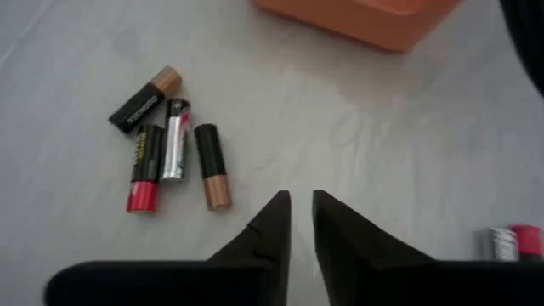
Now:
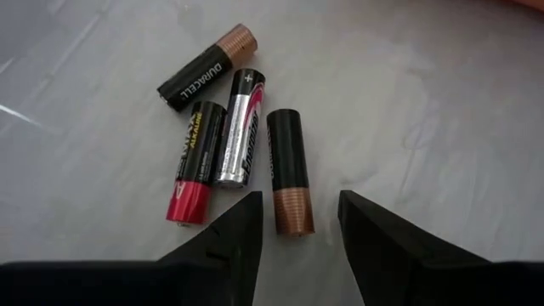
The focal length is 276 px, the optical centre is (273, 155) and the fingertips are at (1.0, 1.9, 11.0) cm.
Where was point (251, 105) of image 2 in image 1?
[181, 124]
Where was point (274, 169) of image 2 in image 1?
[202, 165]
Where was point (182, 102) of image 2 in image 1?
[129, 126]
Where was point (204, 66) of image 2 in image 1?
[143, 99]
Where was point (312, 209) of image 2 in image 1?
[230, 188]
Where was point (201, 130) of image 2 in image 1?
[146, 145]
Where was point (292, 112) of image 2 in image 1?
[211, 126]
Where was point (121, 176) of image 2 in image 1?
[87, 184]
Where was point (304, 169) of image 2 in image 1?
[223, 163]
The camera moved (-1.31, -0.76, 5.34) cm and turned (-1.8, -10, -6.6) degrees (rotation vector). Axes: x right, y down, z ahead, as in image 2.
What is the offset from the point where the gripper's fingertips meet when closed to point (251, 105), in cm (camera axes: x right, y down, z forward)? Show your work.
In image 1: (181, 124)
Lens distortion: small
Corrected for the turn = (181, 124) rotated by (1.8, 10, 6.6) degrees = (236, 109)
Disparity in x = 236 - 251 = -15 px
Pixels from centre = 236 - 273 = -37 px
Depth = (focal length * move right - pixels from centre * move ahead) / disparity = (276 * (-1.31) - (-37) * 5.34) / (-15) = (-361.56 - (-197.58)) / (-15) = -163.98 / (-15) = 10.9 cm
Right of the camera = (x - centre x) * depth / focal length = (251 - 273) * 10.9 / 276 = -0.9 cm
Down from the camera = (y - centre y) * depth / focal length = (105 - 155) * 10.9 / 276 = -2.0 cm
From the fingertips = (right, down, depth) - fingertips = (-0.9, -2.0, 10.9) - (1.0, 1.9, 11.0) = (-1.9, -3.9, -0.1) cm
Between the fingers? no
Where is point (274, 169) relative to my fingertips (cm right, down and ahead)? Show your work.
In image 1: (202, 165)
Lens distortion: small
Corrected for the turn = (202, 165) rotated by (1.8, 10, 6.6) degrees = (251, 151)
Disparity in x = 251 - 274 = -23 px
Pixels from centre = 251 - 273 = -22 px
Depth = (focal length * move right - pixels from centre * move ahead) / disparity = (276 * (-1.31) - (-22) * 5.34) / (-23) = (-361.56 - (-117.48)) / (-23) = -244.08 / (-23) = 10.6 cm
Right of the camera = (x - centre x) * depth / focal length = (274 - 273) * 10.6 / 276 = 0.0 cm
Down from the camera = (y - centre y) * depth / focal length = (169 - 155) * 10.6 / 276 = 0.5 cm
From the fingertips = (right, down, depth) - fingertips = (0.0, 0.5, 10.6) - (1.0, 1.9, 11.0) = (-1.0, -1.4, -0.4) cm
Between the fingers? maybe
